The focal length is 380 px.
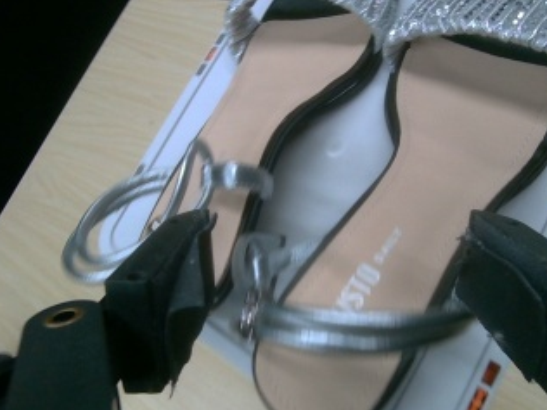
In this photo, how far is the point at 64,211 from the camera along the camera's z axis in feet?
1.798

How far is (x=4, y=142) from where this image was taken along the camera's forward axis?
66.3 cm

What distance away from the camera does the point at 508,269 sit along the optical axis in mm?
80

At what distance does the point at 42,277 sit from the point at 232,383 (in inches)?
12.71

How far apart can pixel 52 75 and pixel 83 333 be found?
73.4 cm

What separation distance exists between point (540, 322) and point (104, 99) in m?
0.618

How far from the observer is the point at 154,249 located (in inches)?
3.29

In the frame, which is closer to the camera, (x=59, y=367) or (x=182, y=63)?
(x=59, y=367)

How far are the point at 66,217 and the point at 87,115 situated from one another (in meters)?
0.158

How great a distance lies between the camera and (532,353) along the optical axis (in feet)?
0.240

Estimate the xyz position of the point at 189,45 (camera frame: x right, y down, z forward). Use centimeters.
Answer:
(-11.6, -22.2, 53.4)

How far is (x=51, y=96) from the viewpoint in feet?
2.211

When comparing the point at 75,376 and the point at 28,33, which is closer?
the point at 75,376

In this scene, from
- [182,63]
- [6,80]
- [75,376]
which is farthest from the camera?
[6,80]

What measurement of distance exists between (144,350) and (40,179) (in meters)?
0.612

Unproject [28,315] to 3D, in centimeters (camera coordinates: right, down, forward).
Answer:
(-32.3, 14.7, 52.1)

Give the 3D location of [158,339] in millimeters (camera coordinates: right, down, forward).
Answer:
(-22, 26, 74)

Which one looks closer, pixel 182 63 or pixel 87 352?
pixel 87 352

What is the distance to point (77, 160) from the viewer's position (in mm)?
566

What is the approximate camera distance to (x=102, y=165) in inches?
21.28

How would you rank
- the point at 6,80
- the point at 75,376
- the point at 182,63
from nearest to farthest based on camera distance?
the point at 75,376 < the point at 182,63 < the point at 6,80

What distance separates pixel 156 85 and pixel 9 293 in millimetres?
355

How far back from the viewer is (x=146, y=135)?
522mm
